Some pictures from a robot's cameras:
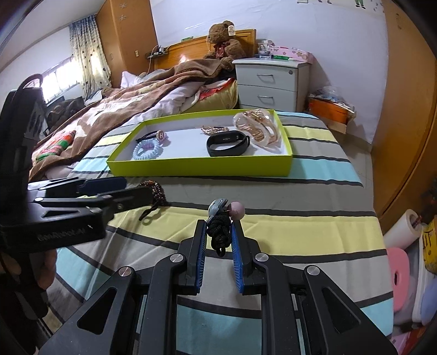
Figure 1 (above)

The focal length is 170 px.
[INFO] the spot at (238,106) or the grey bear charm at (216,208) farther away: the spot at (238,106)
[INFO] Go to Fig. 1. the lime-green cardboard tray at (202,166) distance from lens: 208 mm
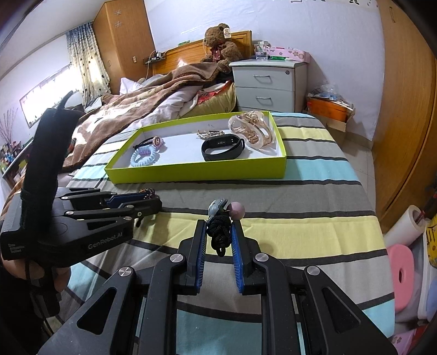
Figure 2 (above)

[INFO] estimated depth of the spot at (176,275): 66 mm
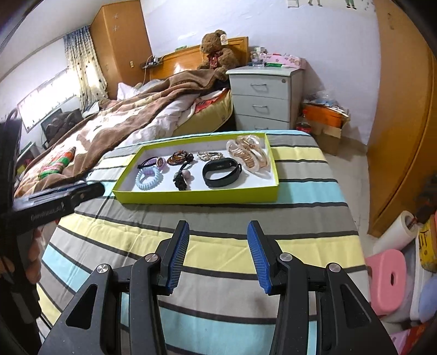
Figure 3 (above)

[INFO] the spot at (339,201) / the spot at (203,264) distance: 216 mm
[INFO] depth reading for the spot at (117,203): 276 mm
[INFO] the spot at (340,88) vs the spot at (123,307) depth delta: 730 mm
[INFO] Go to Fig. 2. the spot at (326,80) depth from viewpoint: 898 mm
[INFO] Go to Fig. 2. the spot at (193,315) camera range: 104 mm
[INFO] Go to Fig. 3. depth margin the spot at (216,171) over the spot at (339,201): 92 mm
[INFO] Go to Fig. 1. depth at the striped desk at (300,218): 157 mm
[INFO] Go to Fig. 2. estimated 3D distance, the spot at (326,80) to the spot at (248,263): 1368 mm
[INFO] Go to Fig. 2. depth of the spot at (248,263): 71 mm
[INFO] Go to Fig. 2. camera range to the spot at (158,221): 184 mm
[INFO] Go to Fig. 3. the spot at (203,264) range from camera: 180 mm
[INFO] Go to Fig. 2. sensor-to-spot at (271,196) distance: 185 mm
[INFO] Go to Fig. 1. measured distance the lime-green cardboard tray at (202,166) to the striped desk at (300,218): 130 mm
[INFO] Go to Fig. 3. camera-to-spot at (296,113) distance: 1001 mm
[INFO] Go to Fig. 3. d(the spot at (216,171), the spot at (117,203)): 197 mm
